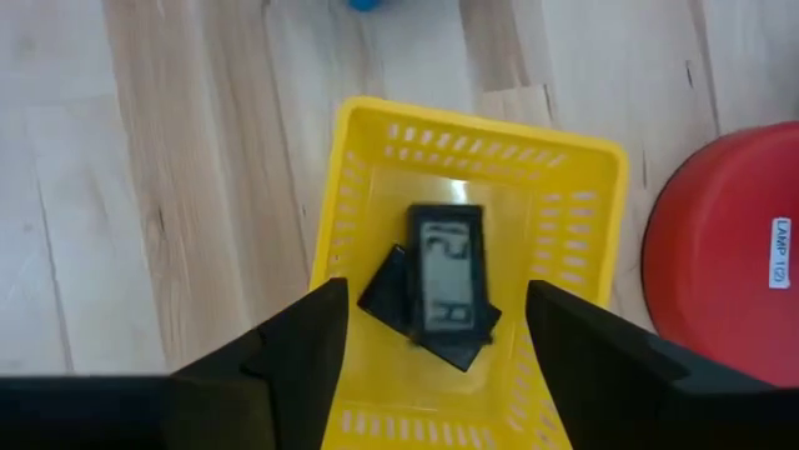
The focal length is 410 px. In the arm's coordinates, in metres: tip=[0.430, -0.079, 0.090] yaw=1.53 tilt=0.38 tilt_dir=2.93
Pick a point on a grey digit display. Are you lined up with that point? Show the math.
Grey digit display: at (447, 295)
Where the gripper would land: (412, 273)
Gap right in the image ~ 0.015 m
Gap up in the image ~ -0.009 m
Image right, in the arm's axes = (cos(yaw), sin(yaw)) = (cos(1.53), sin(1.53)) = (0.041, 0.999)
Image up, in the arm's axes = (-sin(yaw), cos(yaw)) = (-0.999, 0.041)
Move = gap right * image right + gap up * image up = 0.015 * (0.041, 0.999) + (-0.009) * (-0.999, 0.041) = (0.010, 0.015) m
Target = tip + move = (0.430, -0.079) + (0.010, 0.015) = (0.440, -0.064) m
Length of the move = sqrt(0.010**2 + 0.015**2) = 0.018 m
Lined up (within 0.02 m)? 0.018 < 0.02, so yes
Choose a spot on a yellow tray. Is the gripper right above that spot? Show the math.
Yellow tray: at (417, 154)
Where the gripper would land: (412, 273)
Gap right in the image ~ 0.003 m
Gap up in the image ~ 0.054 m
Image right, in the arm's axes = (cos(yaw), sin(yaw)) = (cos(1.53), sin(1.53)) = (0.041, 0.999)
Image up, in the arm's axes = (-sin(yaw), cos(yaw)) = (-0.999, 0.041)
Move = gap right * image right + gap up * image up = 0.003 * (0.041, 0.999) + 0.054 * (-0.999, 0.041) = (-0.054, 0.005) m
Target = tip + move = (0.430, -0.079) + (-0.054, 0.005) = (0.376, -0.074) m
Length of the move = sqrt((-0.054)**2 + 0.005**2) = 0.054 m
Lined up (within 0.02 m)? 0.054 >= 0.02, so no
